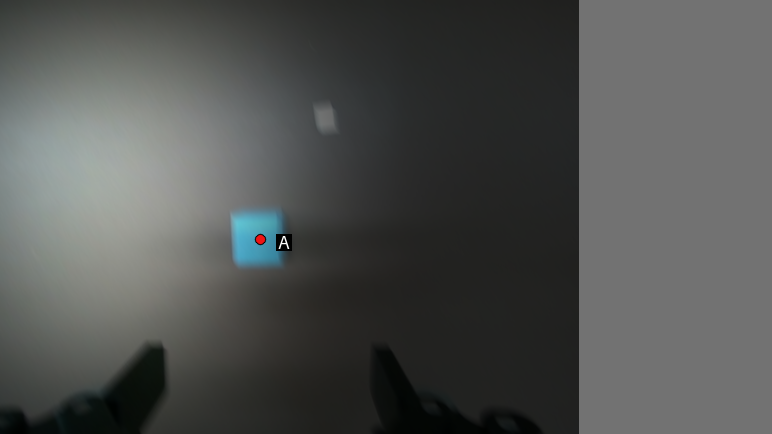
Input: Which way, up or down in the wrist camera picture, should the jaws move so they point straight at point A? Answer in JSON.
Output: {"answer": "up"}
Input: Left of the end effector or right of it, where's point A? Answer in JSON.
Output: {"answer": "left"}
